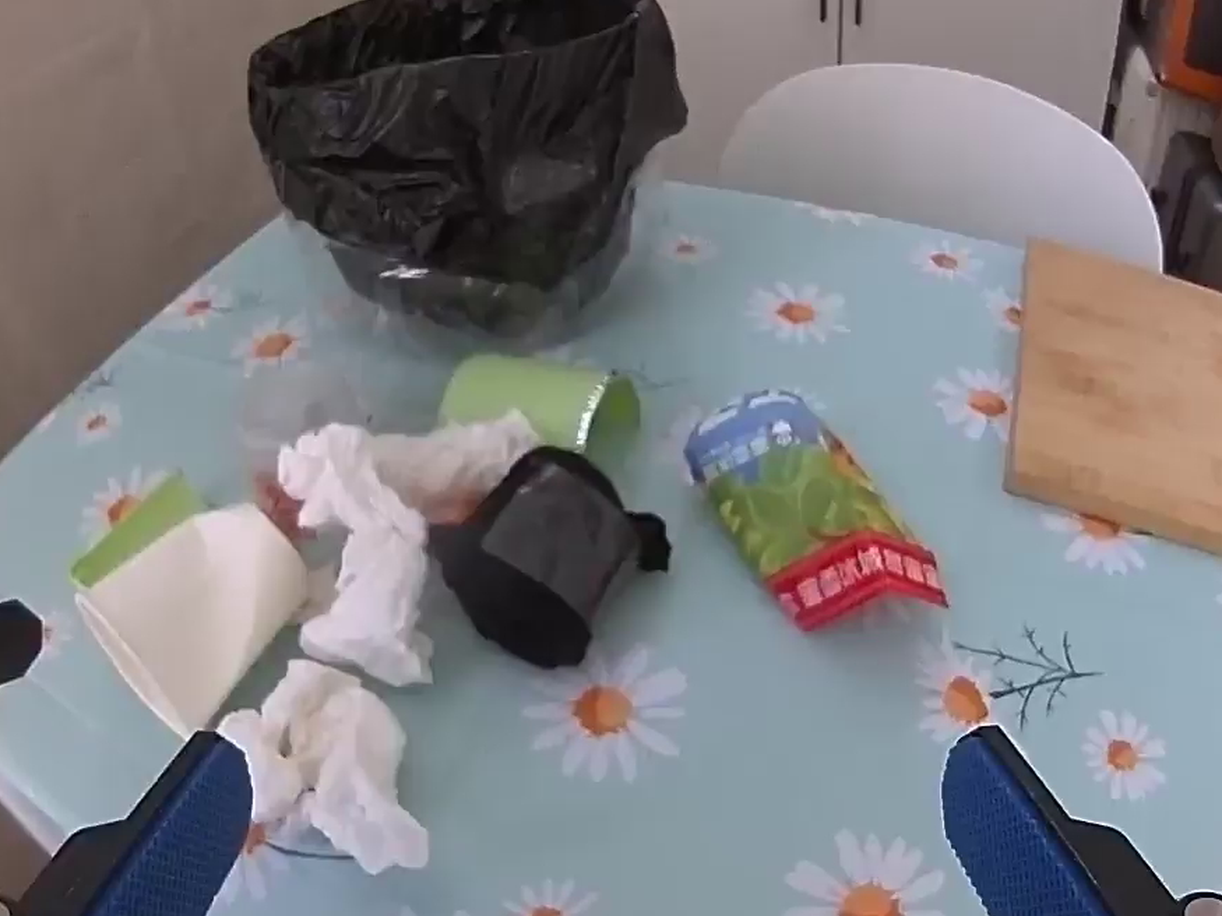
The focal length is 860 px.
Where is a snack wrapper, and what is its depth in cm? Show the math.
Location: (809, 518)
Edge pixels: (754, 569), (867, 478)
Apparent size = sqrt((867 - 754)^2 + (569 - 478)^2) = 145 px
Physical size ≈ 6.2 cm
Distance from the camera = focal length * physical size / apparent size = 860 * 6.2 / 145 = 36.8 cm
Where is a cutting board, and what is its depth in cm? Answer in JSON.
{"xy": [1150, 386], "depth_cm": 41.6}
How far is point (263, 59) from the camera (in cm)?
44.7
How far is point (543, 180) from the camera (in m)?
0.404
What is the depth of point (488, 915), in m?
0.282
